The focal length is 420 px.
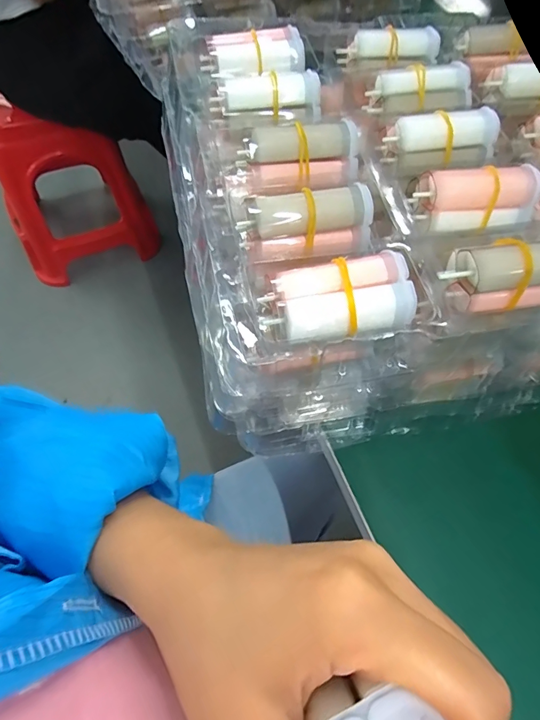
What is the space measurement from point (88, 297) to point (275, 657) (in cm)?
121.9

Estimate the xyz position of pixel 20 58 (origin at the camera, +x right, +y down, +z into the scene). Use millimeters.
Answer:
(-424, -511, 711)

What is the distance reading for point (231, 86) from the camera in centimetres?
26.2

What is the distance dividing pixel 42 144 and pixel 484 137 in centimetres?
86.8

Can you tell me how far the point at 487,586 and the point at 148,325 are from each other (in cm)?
99.1

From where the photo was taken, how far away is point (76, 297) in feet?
3.928

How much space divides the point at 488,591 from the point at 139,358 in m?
0.989

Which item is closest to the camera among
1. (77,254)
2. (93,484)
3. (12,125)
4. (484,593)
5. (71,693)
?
(71,693)

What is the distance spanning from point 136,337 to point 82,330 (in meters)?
0.153

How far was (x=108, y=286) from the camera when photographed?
1184 mm

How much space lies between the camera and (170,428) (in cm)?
117.2

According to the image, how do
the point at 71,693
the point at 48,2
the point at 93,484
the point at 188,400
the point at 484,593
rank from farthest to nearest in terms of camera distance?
1. the point at 188,400
2. the point at 48,2
3. the point at 484,593
4. the point at 93,484
5. the point at 71,693

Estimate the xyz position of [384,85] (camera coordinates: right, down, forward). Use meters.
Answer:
(0.075, -0.179, 0.272)

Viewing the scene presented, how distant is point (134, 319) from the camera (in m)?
1.200

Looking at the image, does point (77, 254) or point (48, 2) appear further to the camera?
point (77, 254)

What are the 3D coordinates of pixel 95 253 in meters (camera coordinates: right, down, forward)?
(-0.456, -0.280, 1.096)

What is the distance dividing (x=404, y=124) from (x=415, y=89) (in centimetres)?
4.7

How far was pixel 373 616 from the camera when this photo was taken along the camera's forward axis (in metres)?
0.114

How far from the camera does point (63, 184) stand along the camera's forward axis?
1.205 m

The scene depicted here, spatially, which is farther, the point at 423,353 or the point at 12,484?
the point at 423,353

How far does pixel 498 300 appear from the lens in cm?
21.1

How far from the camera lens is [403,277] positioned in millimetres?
194
